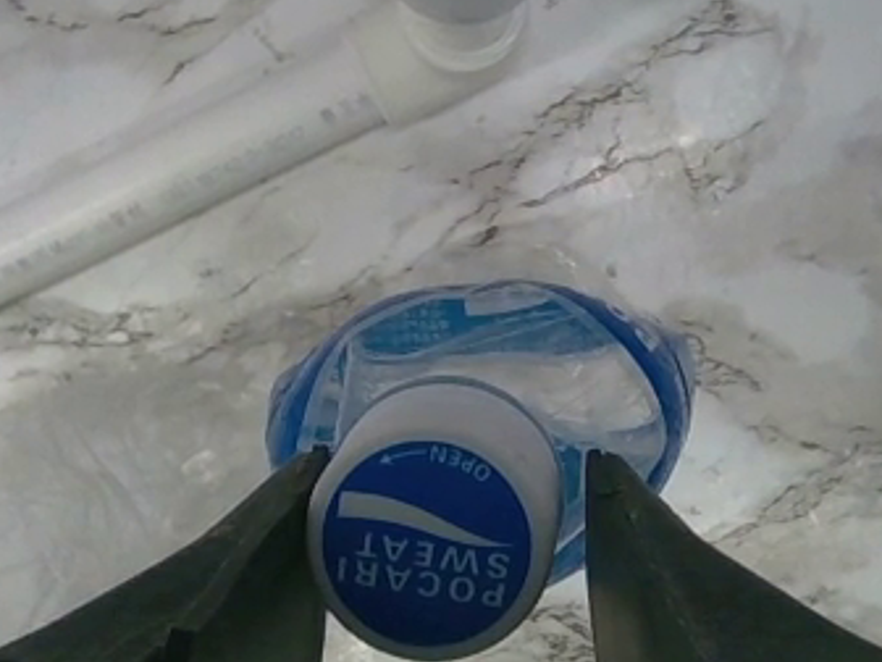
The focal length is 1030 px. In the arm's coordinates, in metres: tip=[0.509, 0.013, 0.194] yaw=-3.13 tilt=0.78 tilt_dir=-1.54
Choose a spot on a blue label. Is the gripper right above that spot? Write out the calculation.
Blue label: at (423, 526)
Where the gripper would land: (458, 478)
Gap right in the image ~ -0.003 m
Gap up in the image ~ -0.001 m
Image right, in the arm's axes = (cos(yaw), sin(yaw)) = (cos(-3.13), sin(-3.13)) = (-1.000, -0.012)
Image up, in the arm's axes = (-sin(yaw), cos(yaw)) = (0.012, -1.000)
Move = gap right * image right + gap up * image up = -0.003 * (-1.000, -0.012) + (-0.001) * (0.012, -1.000) = (0.003, 0.001) m
New position = tip + move = (0.509, 0.013) + (0.003, 0.001) = (0.512, 0.014) m
Length of the move = sqrt(0.003**2 + 0.001**2) = 0.003 m
Lined up (within 0.02 m)? 0.003 < 0.02, so yes
